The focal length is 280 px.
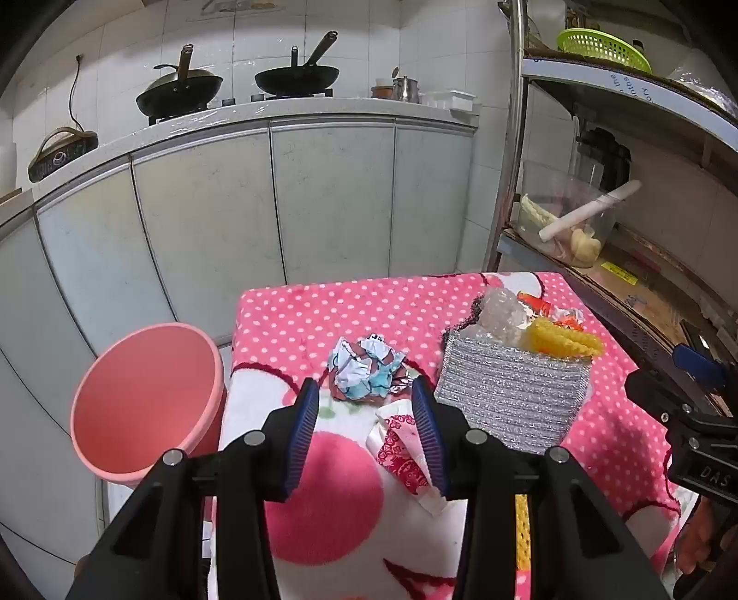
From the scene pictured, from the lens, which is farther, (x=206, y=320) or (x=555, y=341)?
(x=206, y=320)

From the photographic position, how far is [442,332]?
321 mm

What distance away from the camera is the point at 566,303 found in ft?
1.219

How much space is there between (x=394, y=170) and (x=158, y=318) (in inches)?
35.70

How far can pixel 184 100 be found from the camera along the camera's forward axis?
56.4 centimetres

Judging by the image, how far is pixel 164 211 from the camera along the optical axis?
1.926 ft

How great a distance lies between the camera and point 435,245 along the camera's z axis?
1.133 metres

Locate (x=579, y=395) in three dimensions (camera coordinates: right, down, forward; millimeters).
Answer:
(165, 64, 169)

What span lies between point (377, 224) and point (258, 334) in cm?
74.2

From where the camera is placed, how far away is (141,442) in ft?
0.961

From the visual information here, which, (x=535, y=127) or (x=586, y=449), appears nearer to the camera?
(x=586, y=449)

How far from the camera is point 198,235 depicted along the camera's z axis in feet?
2.220

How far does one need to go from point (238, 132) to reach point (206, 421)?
701 millimetres

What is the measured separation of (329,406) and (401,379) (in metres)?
0.068

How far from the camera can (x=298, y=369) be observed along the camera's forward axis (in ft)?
0.894

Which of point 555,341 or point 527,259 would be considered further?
point 527,259

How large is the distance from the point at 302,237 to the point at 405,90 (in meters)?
0.763

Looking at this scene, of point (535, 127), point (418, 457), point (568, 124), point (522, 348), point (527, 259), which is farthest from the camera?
point (535, 127)

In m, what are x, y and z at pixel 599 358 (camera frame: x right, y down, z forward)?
(0.310, 0.061, 0.281)

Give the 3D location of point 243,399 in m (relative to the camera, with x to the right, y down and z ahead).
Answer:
(-0.113, 0.079, 0.234)

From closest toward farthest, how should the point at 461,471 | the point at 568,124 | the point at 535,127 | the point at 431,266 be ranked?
the point at 461,471 < the point at 568,124 < the point at 535,127 < the point at 431,266

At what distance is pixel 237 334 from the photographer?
0.303 meters

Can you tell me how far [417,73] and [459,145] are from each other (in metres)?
0.529
